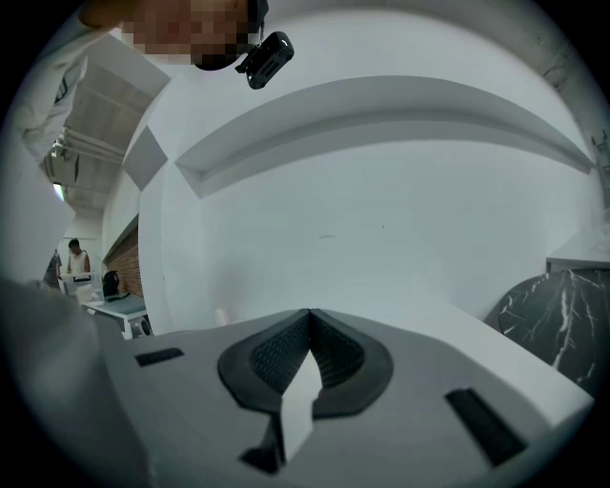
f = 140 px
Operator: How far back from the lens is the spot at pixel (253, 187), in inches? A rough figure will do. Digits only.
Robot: 21
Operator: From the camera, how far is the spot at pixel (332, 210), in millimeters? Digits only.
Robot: 446
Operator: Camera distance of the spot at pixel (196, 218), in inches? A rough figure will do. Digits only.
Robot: 23
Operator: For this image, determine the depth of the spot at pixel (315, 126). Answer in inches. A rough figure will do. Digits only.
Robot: 18
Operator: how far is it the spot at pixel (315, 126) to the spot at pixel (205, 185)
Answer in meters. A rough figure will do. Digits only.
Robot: 0.58
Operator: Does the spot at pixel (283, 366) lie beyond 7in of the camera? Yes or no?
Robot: no
